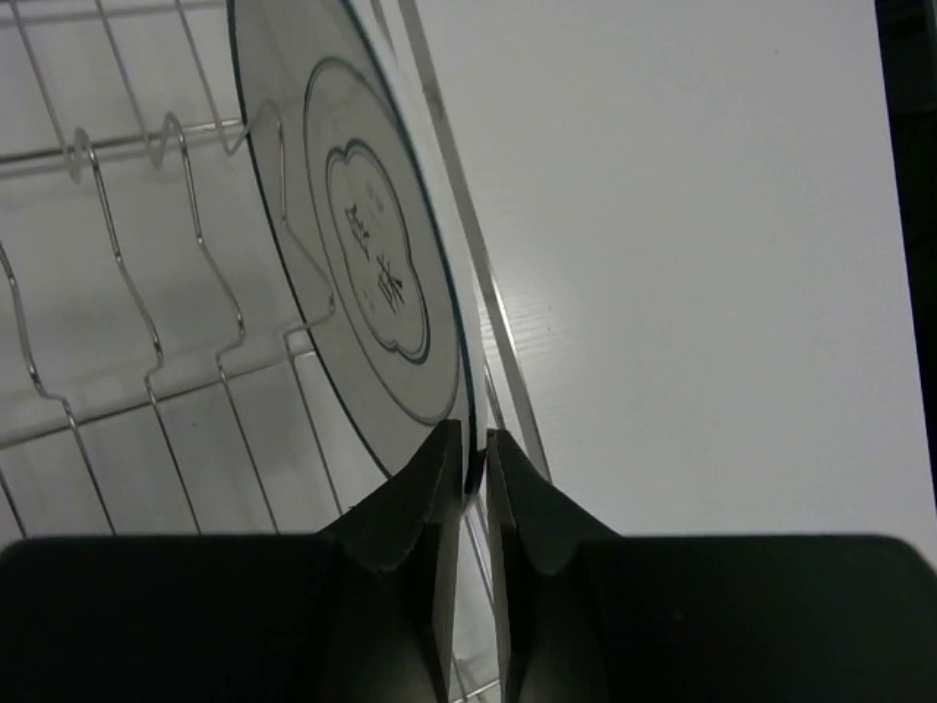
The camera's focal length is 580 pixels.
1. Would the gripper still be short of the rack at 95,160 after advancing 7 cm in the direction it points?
yep
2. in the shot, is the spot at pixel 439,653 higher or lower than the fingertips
In the shot, the spot at pixel 439,653 appears lower than the fingertips.
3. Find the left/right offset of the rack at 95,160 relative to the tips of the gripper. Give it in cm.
In the left-right direction, the rack at 95,160 is displaced from the claw by 16.8 cm to the left.
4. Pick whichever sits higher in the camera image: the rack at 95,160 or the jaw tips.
In the camera image, the rack at 95,160 appears higher than the jaw tips.
